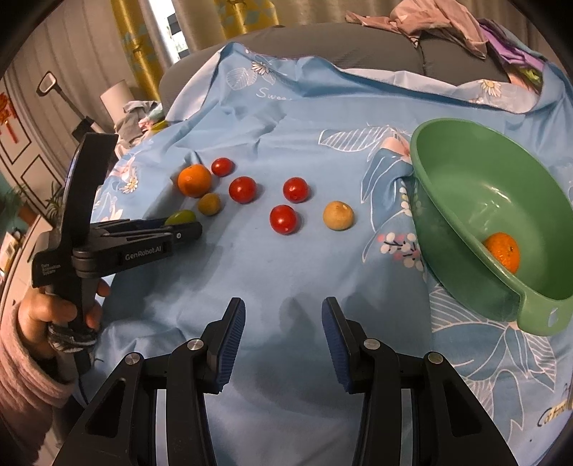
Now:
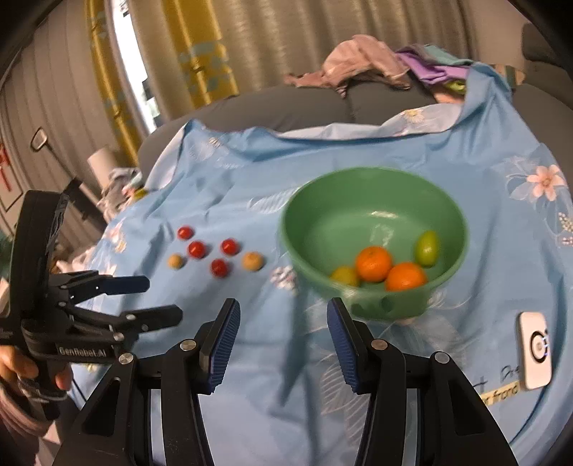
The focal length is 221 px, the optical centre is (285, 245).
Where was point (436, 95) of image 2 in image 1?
[509, 75]
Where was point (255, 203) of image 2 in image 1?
[328, 136]
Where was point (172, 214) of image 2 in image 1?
[202, 144]
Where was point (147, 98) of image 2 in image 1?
[172, 32]
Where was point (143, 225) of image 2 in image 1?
[161, 158]
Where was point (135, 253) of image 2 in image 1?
[150, 192]
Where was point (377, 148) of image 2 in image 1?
[451, 109]
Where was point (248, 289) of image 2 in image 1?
[333, 257]
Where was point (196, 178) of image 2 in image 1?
[234, 106]
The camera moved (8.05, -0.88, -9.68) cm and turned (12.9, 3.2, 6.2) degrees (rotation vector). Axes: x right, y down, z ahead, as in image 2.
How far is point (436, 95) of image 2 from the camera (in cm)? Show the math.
In image 1: (509, 75)
Lens distortion: too large to triangulate
Depth ≈ 41.4 cm
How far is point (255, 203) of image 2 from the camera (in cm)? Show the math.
In image 1: (328, 136)
Lens distortion: too large to triangulate
Depth ≈ 37.1 cm
